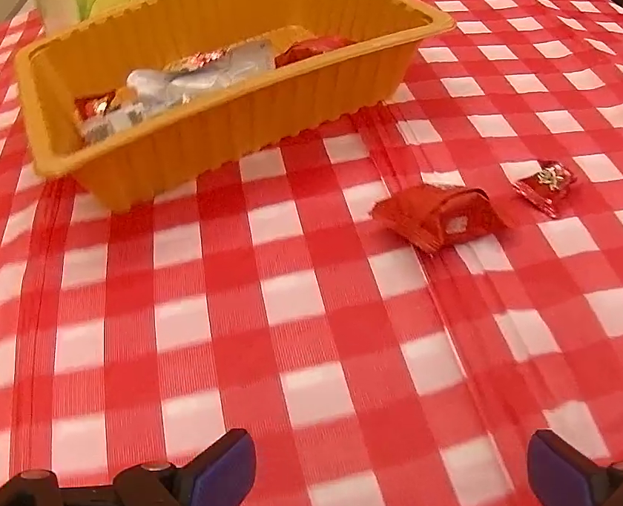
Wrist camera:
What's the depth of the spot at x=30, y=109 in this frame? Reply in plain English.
The depth is 314 millimetres.
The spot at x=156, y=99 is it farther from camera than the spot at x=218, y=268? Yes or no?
yes
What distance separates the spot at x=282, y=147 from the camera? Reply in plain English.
362 millimetres from the camera.
